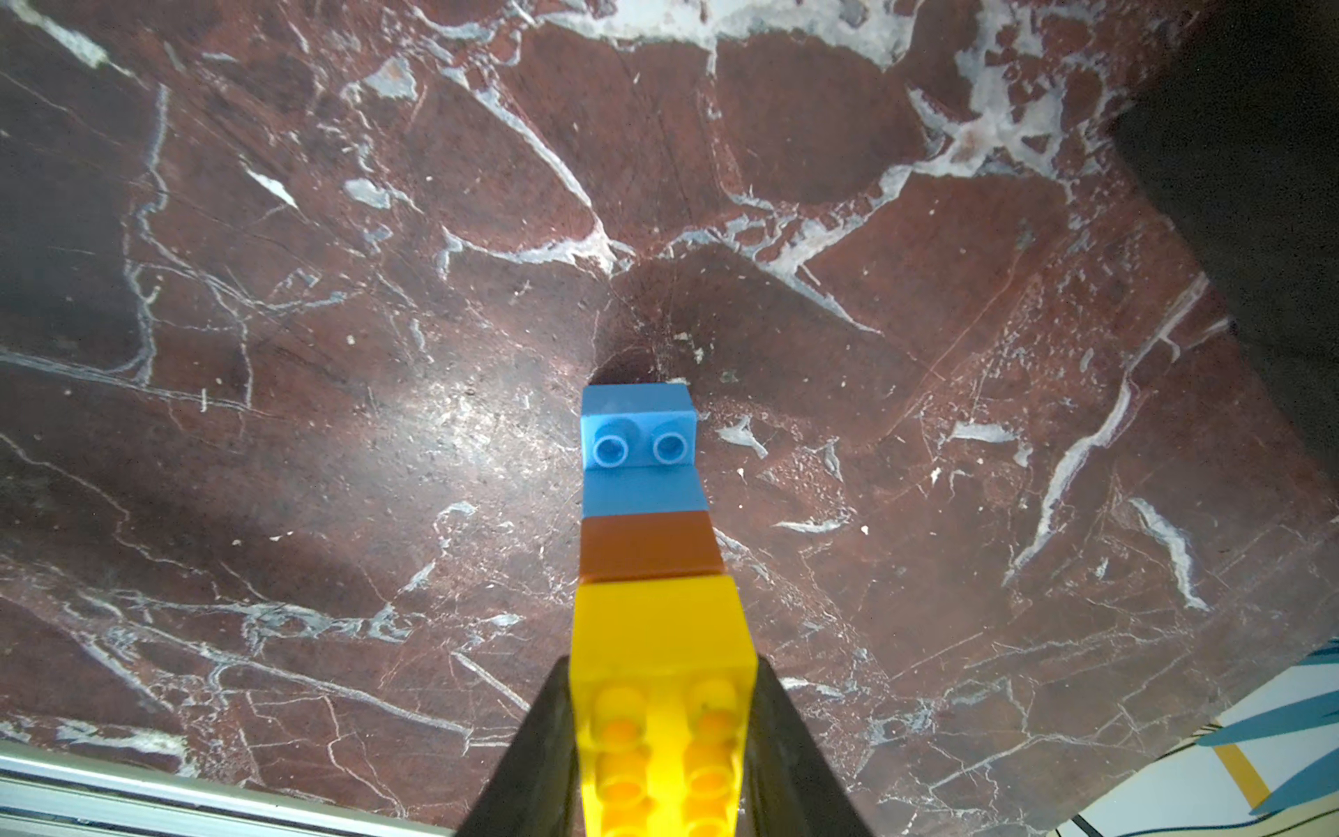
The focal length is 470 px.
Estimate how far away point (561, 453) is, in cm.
19.5
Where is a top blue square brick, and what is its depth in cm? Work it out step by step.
Position in the image: (639, 420)
Opposite edges: (581, 428), (695, 425)
Size in the image = sqrt((695 - 581)^2 + (428 - 425)^2) = 114 px
Real size ≈ 3.1 cm
Distance = focal length * real size / size in the image = 470 * 3.1 / 114 = 12.8 cm
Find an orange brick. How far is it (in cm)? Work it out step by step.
Position in the image: (662, 545)
Opposite edges: (580, 550), (715, 542)
Size in the image = sqrt((715 - 580)^2 + (550 - 542)^2) = 135 px
Real size ≈ 2.9 cm
Distance = focal length * real size / size in the image = 470 * 2.9 / 135 = 10.1 cm
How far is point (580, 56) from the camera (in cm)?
14.1
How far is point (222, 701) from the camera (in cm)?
22.9
